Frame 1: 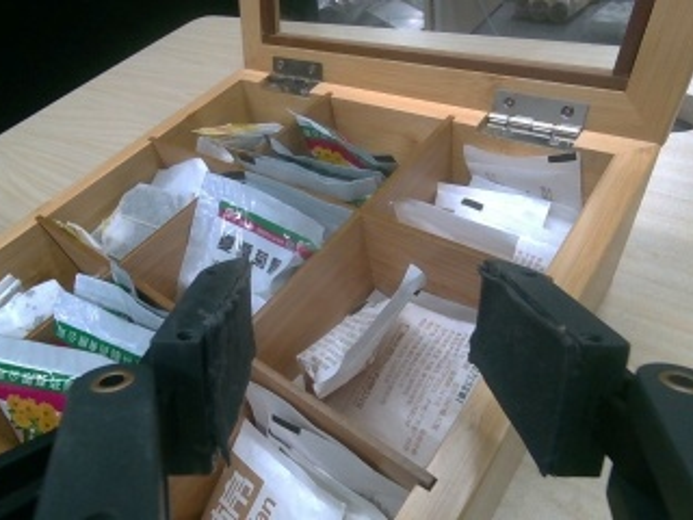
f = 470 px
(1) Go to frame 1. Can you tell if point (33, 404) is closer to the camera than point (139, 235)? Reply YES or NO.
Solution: YES
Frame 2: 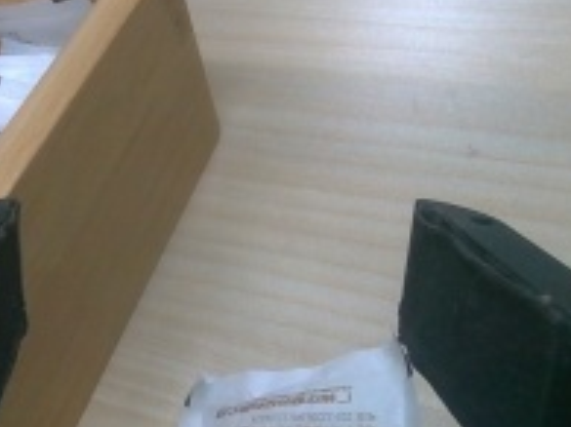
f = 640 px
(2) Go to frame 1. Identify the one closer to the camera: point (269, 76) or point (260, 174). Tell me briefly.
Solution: That's point (260, 174).
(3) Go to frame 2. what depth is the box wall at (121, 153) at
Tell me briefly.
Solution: Its depth is about 0.166 metres.
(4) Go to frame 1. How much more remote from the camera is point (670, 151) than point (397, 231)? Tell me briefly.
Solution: Roughly 0.113 metres.
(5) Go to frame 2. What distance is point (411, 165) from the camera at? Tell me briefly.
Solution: It's roughly 0.216 metres from the lens.
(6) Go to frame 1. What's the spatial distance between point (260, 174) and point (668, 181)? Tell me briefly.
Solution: Best guess: 0.225 metres.
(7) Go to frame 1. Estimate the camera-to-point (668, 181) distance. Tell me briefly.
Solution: It's about 0.270 metres away.
